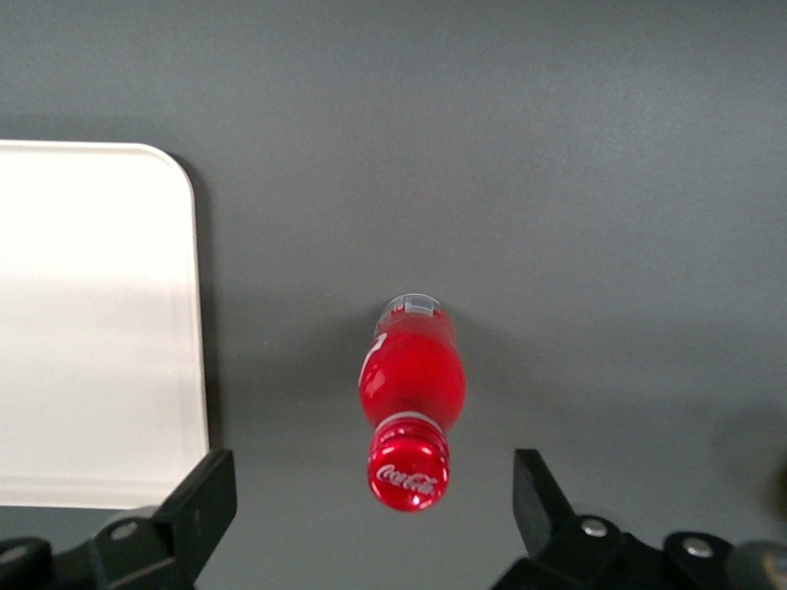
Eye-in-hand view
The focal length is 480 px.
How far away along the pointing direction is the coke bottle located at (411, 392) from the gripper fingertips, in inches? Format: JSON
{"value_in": 2.1}
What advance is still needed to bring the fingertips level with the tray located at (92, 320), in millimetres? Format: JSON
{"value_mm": 177}
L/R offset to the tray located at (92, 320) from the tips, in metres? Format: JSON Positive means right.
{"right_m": -0.206}
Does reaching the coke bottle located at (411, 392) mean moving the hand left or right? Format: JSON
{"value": "right"}
